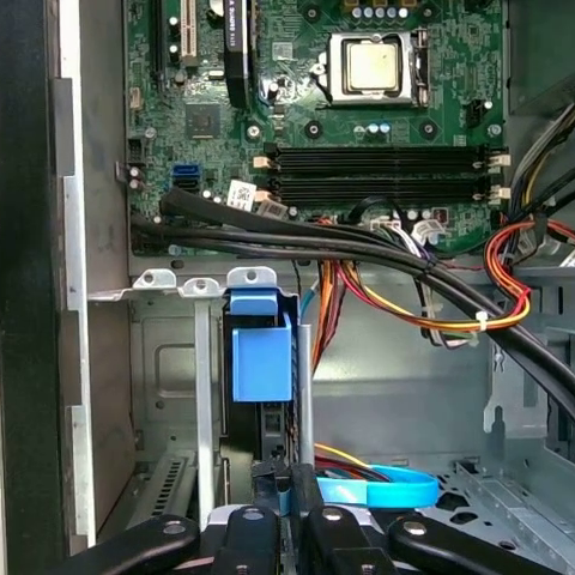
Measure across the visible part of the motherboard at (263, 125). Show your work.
True size ≈ 24.3 cm
Endpoints: (127, 125), (502, 125)
Apparent size = 502 - 127 = 375 px
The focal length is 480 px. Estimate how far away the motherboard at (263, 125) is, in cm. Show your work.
Depth = focal length · true size / apparent size = 480 · 24.3 / 375 = 31.1 cm
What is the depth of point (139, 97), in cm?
30.2
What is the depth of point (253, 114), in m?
0.304
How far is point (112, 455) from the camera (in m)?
0.254
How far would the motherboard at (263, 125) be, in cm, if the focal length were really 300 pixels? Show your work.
Depth = focal length · true size / apparent size = 300 · 24.3 / 375 = 19.4 cm
